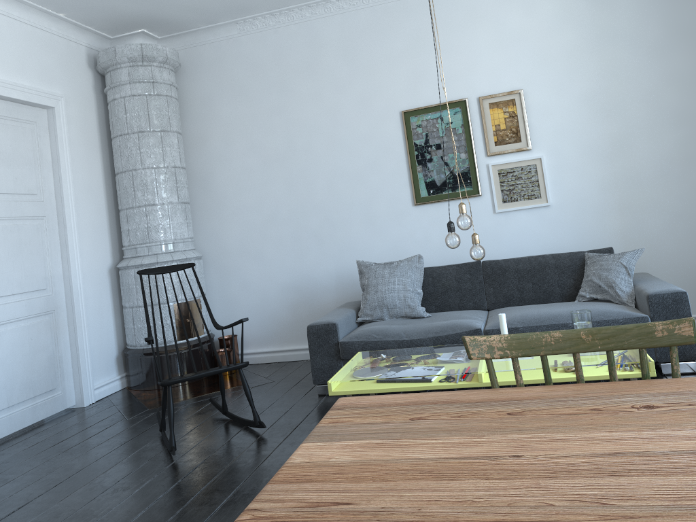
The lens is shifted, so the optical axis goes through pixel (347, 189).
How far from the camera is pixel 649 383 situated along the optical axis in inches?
45.8

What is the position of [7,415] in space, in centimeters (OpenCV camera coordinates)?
(-228, 151, 401)

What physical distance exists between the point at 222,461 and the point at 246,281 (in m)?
2.47

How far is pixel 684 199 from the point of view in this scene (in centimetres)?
454

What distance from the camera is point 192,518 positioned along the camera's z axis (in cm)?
245

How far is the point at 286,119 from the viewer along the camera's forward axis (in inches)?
212

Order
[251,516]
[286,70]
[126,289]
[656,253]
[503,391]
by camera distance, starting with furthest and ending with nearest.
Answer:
[286,70]
[126,289]
[656,253]
[503,391]
[251,516]

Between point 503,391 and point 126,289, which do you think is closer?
point 503,391

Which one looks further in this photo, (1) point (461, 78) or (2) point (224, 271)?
(2) point (224, 271)

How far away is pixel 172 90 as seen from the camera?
5.34 metres

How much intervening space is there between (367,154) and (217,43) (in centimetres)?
179

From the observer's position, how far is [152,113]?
16.8 feet

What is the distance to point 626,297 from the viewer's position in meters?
3.89

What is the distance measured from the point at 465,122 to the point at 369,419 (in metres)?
4.03

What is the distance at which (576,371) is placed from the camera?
50.6 inches

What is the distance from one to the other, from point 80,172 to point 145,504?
3080mm

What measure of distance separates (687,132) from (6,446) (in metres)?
5.24

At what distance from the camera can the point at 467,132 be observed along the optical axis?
16.3ft

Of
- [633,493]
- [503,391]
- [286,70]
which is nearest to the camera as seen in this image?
[633,493]

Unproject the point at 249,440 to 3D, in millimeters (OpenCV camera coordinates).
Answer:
(-545, 1394, 3323)

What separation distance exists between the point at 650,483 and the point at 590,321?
2252mm

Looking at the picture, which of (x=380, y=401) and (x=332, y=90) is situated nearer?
(x=380, y=401)

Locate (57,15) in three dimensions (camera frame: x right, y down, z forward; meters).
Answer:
(-2.33, -1.39, 4.80)
